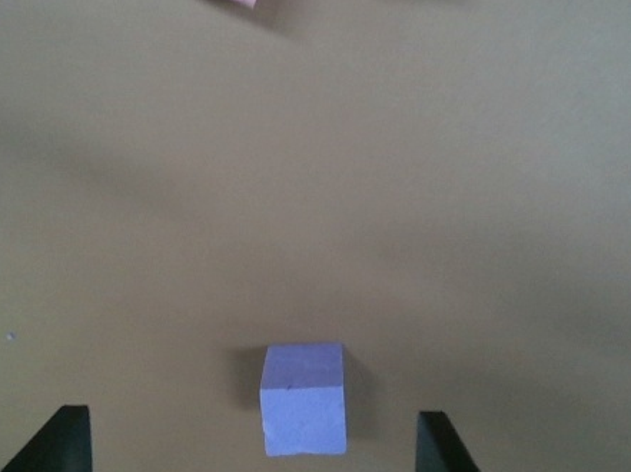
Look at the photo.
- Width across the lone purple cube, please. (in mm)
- 59 mm.
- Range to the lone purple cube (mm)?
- 389 mm.
